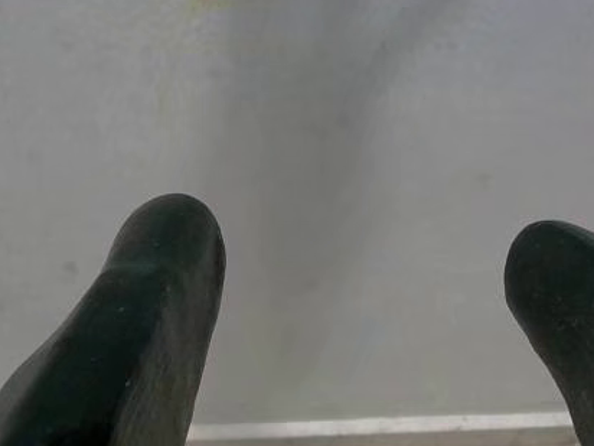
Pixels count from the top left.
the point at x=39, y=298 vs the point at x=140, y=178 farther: The point at x=39, y=298
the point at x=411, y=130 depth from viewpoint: 13.0 in
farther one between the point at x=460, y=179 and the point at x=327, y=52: The point at x=460, y=179
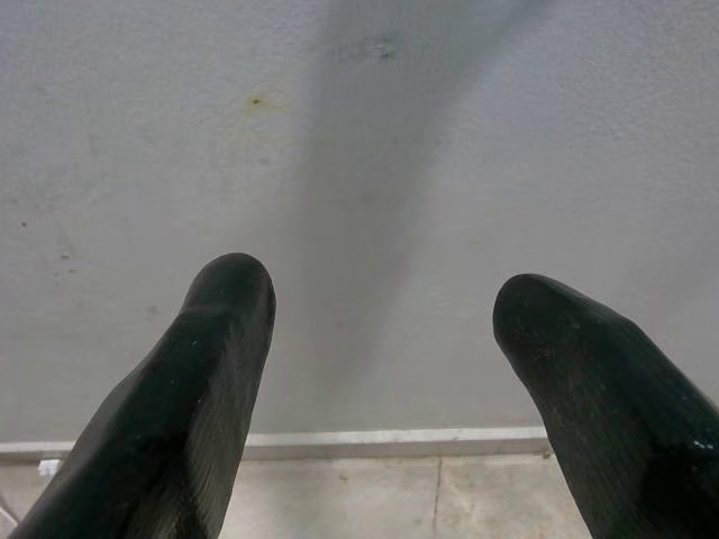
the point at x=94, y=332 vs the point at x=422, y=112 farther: The point at x=94, y=332
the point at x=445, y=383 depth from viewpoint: 21.3 in
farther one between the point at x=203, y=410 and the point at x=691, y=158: The point at x=691, y=158
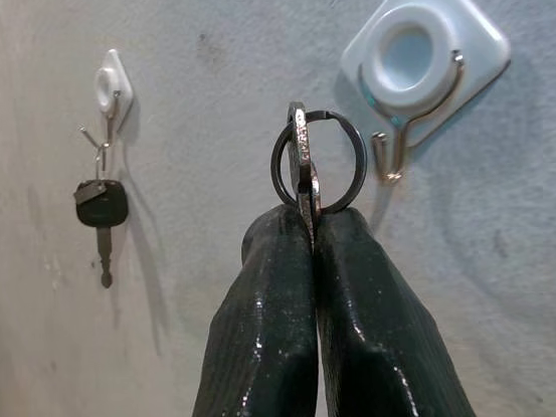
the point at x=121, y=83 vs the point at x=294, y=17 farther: The point at x=121, y=83
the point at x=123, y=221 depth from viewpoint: 11.4 in
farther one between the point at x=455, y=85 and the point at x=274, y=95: The point at x=274, y=95
